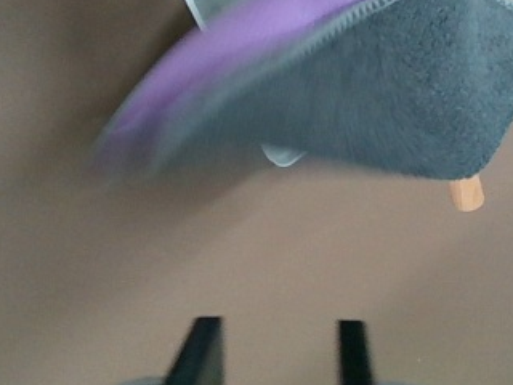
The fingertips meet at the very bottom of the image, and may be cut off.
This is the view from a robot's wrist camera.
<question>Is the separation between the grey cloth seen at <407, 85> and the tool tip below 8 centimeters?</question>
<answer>no</answer>
